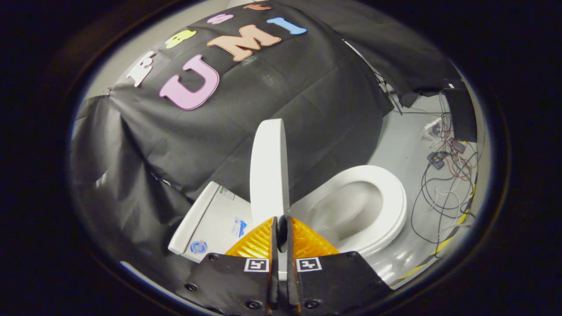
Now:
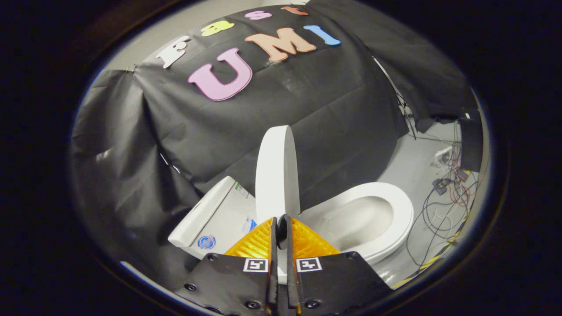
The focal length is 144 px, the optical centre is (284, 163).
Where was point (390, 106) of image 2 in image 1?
[369, 86]
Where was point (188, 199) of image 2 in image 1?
[182, 209]
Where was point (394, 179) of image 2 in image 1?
[386, 158]
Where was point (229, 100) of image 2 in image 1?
[202, 106]
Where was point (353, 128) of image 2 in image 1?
[332, 113]
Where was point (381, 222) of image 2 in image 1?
[374, 208]
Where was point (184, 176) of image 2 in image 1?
[175, 187]
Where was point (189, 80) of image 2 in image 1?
[161, 94]
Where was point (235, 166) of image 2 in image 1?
[220, 171]
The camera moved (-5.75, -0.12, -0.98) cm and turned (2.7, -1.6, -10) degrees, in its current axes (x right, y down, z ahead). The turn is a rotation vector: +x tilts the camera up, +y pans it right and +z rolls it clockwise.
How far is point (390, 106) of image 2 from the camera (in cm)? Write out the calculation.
Match in image 1: (369, 86)
Lens distortion: too large to triangulate
Estimated depth ≈ 74.0 cm
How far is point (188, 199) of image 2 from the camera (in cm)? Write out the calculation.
Match in image 1: (182, 209)
Lens distortion: too large to triangulate
Estimated depth ≈ 50.5 cm
